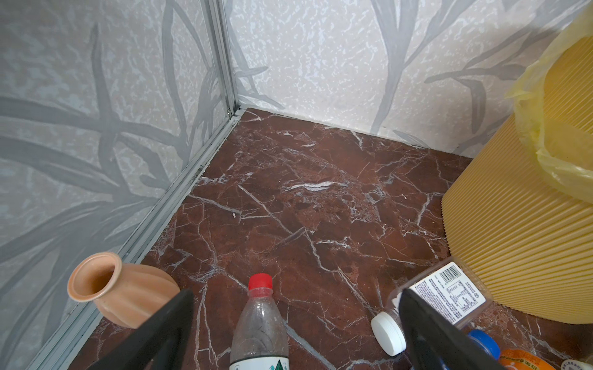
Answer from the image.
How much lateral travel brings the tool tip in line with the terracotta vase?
15.4 centimetres left.
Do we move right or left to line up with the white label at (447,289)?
Right.
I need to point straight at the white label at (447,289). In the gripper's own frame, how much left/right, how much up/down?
20.3 centimetres right; 15.0 centimetres down.
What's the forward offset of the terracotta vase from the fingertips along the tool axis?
7.2 centimetres.
